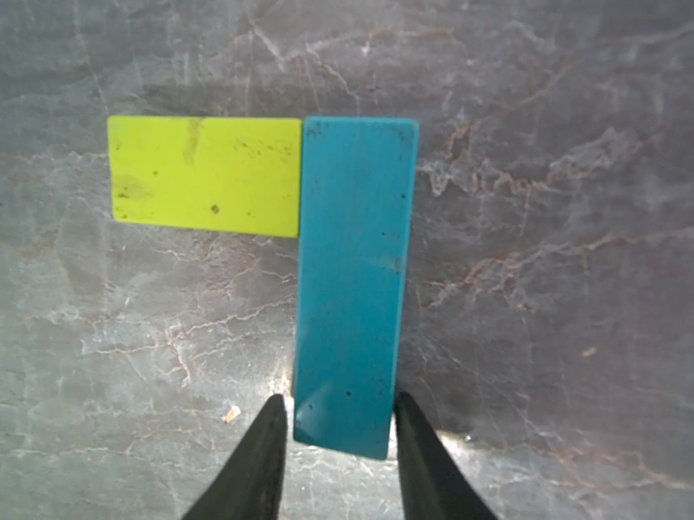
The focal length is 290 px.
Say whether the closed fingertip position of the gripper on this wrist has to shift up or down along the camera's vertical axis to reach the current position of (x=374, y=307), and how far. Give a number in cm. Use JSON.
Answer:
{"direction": "up", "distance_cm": 3.6}

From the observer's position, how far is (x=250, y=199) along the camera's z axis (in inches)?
3.18

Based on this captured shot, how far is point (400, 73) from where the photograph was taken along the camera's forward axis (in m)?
0.08

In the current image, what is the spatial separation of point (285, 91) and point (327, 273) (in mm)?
54

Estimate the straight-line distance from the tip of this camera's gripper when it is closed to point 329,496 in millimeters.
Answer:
37

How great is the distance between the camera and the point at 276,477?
3.41 inches

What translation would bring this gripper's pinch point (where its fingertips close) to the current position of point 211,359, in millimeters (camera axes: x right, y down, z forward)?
(-50, -13, 13)

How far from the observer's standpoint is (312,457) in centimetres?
10.9

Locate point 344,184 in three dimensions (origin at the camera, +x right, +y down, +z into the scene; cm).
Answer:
(-0.1, -1.8, 7.5)

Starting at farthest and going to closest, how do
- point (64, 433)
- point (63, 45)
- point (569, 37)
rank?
point (64, 433), point (63, 45), point (569, 37)

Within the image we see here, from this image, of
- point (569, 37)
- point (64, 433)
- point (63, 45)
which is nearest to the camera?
point (569, 37)

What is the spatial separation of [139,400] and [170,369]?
2.2 centimetres

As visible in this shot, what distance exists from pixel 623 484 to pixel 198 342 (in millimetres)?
146

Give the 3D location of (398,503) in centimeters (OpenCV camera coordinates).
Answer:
(1.8, 8.1, 10.6)

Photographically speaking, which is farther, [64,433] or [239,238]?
[64,433]

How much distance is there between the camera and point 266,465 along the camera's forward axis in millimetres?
75

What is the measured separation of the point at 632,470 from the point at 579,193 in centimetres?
8.0

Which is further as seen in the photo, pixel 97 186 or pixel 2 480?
pixel 2 480

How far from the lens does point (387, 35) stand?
81 millimetres

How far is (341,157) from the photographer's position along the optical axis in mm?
74

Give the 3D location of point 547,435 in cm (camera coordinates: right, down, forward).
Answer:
(6.2, 5.1, 9.3)

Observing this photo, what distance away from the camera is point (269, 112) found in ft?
0.29

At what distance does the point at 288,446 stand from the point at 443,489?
67mm

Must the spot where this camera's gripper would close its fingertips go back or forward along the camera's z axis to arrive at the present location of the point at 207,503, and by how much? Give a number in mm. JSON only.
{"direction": "back", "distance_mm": 39}

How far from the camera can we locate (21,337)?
125 millimetres

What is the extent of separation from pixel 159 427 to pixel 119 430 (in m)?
0.02

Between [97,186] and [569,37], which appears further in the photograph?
[97,186]
